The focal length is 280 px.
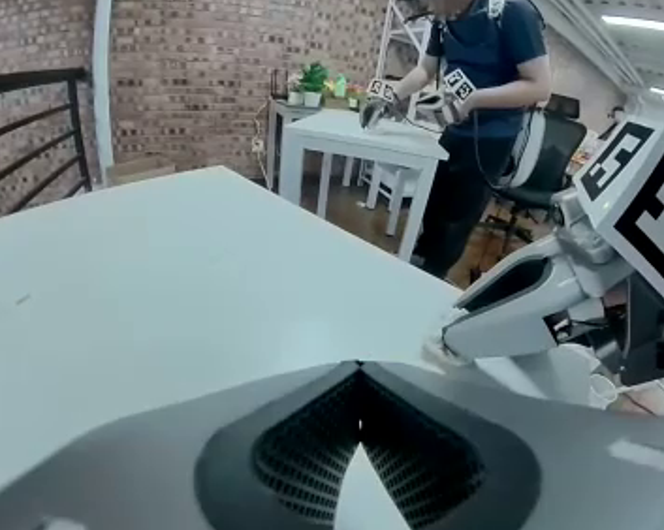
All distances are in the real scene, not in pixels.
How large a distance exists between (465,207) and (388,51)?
1.971 m

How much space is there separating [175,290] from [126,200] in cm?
22.0

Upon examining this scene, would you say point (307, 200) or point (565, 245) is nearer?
point (565, 245)

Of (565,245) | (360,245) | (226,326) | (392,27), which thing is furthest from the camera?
(392,27)

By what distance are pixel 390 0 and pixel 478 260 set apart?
2286 mm

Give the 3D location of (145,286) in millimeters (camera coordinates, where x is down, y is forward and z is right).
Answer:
(23, 236, -165)

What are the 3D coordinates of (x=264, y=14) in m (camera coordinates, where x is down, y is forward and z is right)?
(-1.840, 1.635, -0.558)

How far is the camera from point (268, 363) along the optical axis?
19.4cm

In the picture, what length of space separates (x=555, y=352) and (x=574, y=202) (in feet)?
0.479

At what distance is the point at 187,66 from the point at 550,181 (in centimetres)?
282.8

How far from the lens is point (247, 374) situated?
18.5 cm

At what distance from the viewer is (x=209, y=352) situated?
19.5 cm

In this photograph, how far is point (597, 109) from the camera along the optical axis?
3.694m

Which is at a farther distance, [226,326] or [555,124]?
[555,124]

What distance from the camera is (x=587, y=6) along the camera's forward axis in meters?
2.113

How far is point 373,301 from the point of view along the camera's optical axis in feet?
0.843

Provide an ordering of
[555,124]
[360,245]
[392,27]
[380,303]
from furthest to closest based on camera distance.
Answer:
[392,27] > [555,124] > [360,245] > [380,303]

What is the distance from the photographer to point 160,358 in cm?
18.4

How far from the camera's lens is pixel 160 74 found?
5.430ft

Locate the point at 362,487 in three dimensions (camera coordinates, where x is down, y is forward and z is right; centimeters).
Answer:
(11.6, 13.1, 1.3)

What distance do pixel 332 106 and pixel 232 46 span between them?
3.025 feet

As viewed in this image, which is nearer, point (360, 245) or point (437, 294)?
point (437, 294)

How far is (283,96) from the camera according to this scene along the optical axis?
190.0 centimetres
